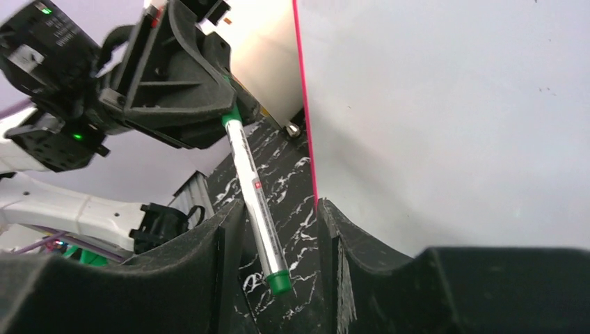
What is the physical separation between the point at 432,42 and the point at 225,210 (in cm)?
17.3

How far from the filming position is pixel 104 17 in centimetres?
59.2

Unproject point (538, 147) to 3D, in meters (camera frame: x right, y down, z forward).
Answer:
(0.138, -0.013, 0.170)

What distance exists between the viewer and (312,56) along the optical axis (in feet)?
0.975

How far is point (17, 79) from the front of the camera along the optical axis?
0.781 ft

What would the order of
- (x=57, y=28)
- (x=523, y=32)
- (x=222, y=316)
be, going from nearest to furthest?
1. (x=222, y=316)
2. (x=523, y=32)
3. (x=57, y=28)

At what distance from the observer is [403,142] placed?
239mm

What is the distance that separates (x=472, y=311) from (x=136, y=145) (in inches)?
31.41

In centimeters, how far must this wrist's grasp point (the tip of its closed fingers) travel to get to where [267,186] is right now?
43.9

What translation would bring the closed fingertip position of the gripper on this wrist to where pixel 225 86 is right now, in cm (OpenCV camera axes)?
(-3.4, -6.7, 3.0)

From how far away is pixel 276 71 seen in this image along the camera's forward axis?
507 millimetres

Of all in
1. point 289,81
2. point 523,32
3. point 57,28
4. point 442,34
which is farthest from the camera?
point 289,81

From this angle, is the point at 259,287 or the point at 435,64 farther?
the point at 259,287

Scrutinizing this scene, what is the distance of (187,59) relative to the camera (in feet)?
0.692

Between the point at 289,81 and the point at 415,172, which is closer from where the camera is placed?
the point at 415,172

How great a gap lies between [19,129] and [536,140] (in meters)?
0.426

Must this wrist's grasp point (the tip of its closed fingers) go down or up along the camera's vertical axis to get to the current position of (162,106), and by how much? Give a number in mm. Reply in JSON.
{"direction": "up", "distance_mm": 61}

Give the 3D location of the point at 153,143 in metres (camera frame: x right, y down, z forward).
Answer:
(-0.345, -0.065, 0.729)

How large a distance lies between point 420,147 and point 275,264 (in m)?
0.154

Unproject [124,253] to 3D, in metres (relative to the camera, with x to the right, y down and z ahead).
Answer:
(-0.404, 0.197, 0.707)

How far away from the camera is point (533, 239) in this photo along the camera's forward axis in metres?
0.187

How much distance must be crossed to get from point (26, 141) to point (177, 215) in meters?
0.241

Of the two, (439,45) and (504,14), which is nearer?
(504,14)

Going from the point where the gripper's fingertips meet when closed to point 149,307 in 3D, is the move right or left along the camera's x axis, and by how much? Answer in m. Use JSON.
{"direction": "left", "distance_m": 0.018}

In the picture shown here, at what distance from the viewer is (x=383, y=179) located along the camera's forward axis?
272 mm

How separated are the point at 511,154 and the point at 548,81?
0.149ft

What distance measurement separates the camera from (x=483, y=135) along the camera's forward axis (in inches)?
7.51
